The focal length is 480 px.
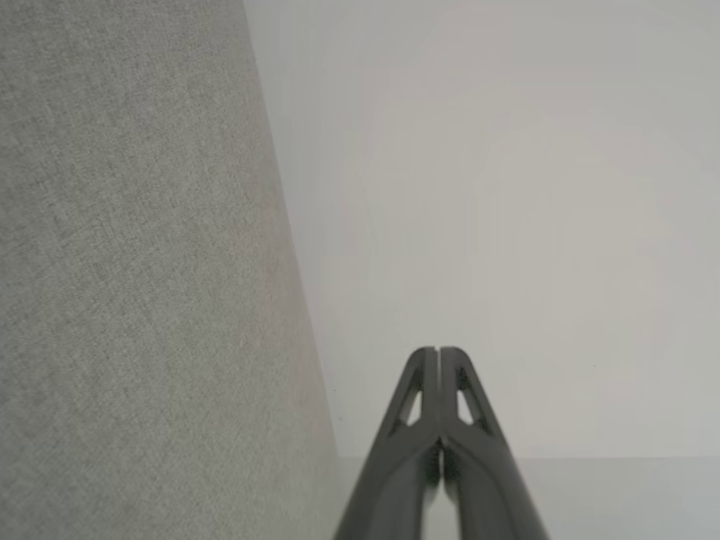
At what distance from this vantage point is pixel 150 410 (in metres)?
0.220

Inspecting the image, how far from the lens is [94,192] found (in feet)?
0.641

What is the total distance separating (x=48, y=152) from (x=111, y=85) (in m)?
0.045

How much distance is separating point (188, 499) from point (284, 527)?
15.0 centimetres

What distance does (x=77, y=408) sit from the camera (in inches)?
7.24

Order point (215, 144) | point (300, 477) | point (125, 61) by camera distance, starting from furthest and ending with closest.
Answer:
point (300, 477), point (215, 144), point (125, 61)

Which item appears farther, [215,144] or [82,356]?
[215,144]

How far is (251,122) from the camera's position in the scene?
0.343 m

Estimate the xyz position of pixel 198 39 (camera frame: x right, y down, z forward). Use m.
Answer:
(-0.086, -0.125, 0.276)

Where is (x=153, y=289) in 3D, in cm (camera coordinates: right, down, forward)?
(-8.8, 0.8, 22.6)

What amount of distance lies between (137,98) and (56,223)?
7.2 cm

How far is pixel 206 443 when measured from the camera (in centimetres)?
26.3

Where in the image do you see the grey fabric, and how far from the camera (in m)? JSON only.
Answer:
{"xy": [37, 315], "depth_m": 0.171}

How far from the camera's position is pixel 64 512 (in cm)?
17.8

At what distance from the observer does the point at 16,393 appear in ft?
0.533

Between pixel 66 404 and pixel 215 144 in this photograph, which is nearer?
pixel 66 404

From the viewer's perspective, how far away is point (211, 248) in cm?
27.4

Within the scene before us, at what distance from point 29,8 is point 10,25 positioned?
0.011m
